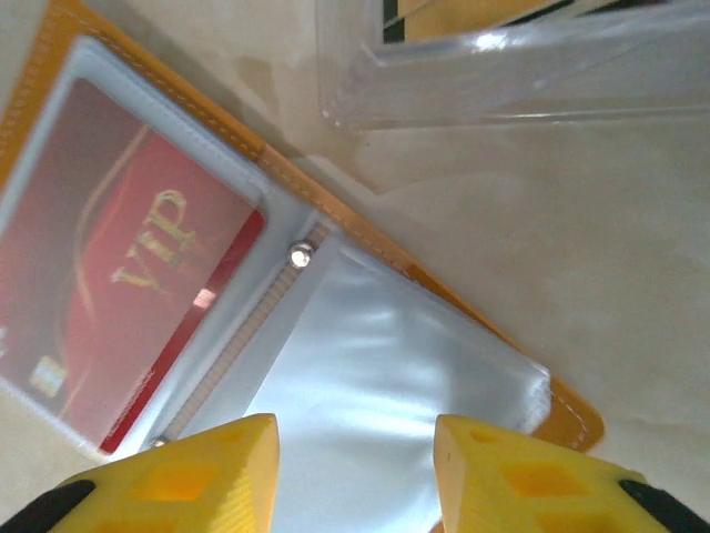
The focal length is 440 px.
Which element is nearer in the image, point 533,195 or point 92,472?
point 92,472

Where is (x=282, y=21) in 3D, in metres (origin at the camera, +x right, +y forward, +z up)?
(-0.017, 0.099, 0.057)

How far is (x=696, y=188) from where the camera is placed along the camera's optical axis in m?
0.090

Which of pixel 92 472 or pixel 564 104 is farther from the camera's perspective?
pixel 564 104

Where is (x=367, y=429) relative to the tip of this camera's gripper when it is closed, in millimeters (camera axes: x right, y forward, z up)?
(2, 13, -3)

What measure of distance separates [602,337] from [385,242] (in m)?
0.054

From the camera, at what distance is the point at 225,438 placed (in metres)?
0.079

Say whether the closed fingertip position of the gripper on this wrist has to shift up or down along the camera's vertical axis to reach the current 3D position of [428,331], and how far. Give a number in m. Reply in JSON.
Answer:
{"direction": "up", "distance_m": 0.021}

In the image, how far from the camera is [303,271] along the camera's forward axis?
0.350 feet

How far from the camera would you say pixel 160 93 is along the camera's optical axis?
0.106 m

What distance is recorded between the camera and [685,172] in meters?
0.090

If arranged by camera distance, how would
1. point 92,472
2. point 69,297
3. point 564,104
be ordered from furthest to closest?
point 69,297 → point 564,104 → point 92,472

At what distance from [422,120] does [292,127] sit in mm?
30

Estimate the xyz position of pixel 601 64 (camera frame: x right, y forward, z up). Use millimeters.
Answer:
(50, 88, 42)

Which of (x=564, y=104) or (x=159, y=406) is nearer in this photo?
(x=564, y=104)

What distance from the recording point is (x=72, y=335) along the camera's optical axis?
11.5cm

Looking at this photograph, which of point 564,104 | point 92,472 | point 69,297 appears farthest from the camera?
point 69,297

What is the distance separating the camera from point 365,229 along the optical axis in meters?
0.104

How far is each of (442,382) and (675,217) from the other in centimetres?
6.2

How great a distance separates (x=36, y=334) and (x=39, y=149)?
0.050 meters

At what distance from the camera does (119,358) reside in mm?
114

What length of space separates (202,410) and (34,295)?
2.16 inches

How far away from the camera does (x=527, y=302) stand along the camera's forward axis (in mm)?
101

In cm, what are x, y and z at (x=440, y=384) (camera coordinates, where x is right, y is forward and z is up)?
(2.1, 10.5, -2.7)

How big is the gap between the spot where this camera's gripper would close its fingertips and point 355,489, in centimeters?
2.3

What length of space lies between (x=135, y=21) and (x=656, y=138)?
0.400 ft

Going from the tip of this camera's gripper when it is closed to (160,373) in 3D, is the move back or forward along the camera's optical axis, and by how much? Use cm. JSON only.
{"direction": "forward", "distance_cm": 1.9}
